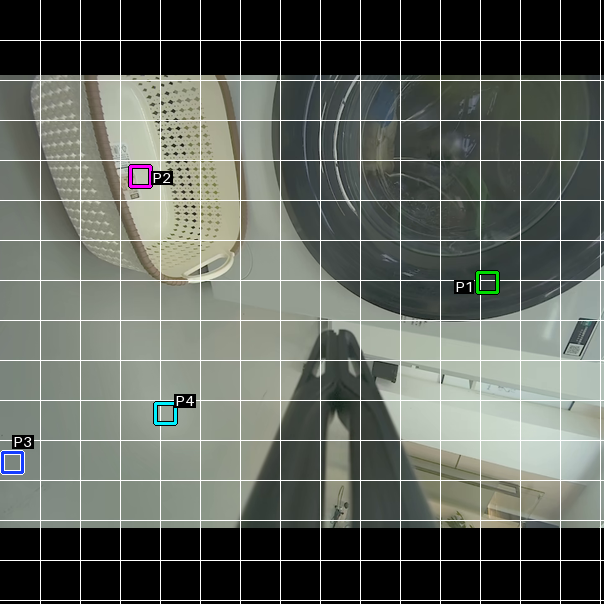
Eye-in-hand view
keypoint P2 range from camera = 51.2 cm.
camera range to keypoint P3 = 38.8 cm.
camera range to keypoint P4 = 62.8 cm.
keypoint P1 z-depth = 41.5 cm.
